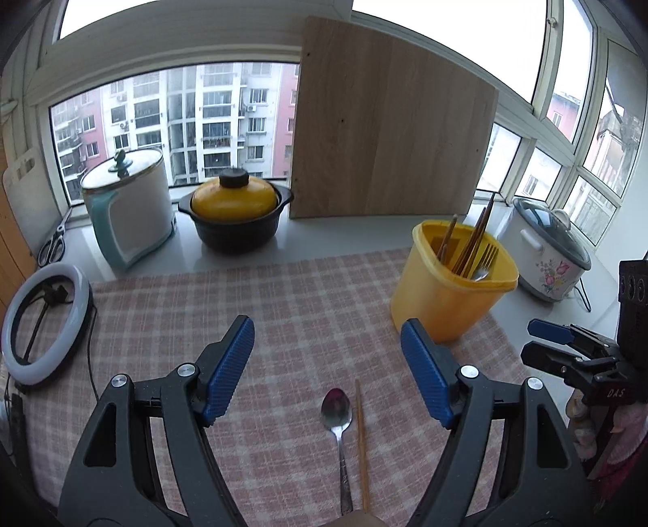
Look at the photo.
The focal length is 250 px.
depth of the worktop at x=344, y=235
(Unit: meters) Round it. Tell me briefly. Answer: It's 0.50 m away.
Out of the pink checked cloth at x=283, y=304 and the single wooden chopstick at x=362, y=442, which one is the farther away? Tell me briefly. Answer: The pink checked cloth is further away.
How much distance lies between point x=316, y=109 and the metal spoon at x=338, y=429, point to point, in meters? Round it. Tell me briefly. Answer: approx 0.49 m
